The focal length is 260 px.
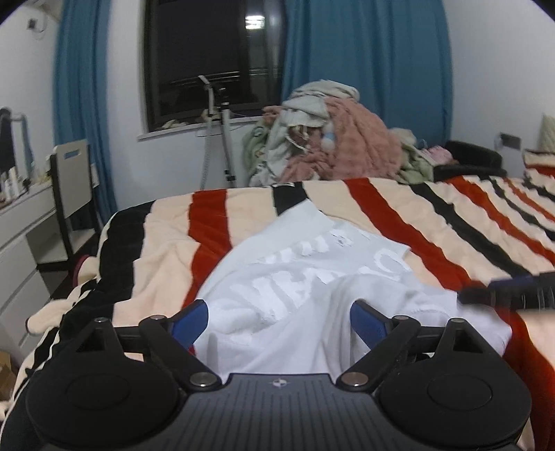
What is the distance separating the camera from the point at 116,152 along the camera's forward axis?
5.215 ft

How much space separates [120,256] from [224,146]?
1.15 meters

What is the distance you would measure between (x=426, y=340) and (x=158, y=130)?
1962 mm

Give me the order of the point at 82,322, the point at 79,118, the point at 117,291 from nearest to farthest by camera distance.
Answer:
1. the point at 82,322
2. the point at 117,291
3. the point at 79,118

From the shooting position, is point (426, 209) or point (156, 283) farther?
point (426, 209)

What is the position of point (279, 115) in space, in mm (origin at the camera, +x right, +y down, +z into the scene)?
(-14, -693, 1290)

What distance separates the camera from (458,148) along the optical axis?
5.302 ft

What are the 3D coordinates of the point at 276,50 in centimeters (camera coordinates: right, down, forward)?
(-4.0, -144.2, 154.8)

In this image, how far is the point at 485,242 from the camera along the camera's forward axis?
460mm

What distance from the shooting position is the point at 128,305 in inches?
10.81

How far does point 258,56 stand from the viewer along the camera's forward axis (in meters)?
1.57

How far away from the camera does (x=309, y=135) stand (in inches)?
48.77

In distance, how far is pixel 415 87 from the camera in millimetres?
1603

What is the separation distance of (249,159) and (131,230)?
3.939ft

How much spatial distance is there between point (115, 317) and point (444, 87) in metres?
2.55

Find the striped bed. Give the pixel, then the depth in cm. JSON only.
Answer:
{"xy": [433, 215], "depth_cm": 56.3}

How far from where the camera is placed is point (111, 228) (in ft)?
1.53

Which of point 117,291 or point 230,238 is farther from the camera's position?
point 230,238
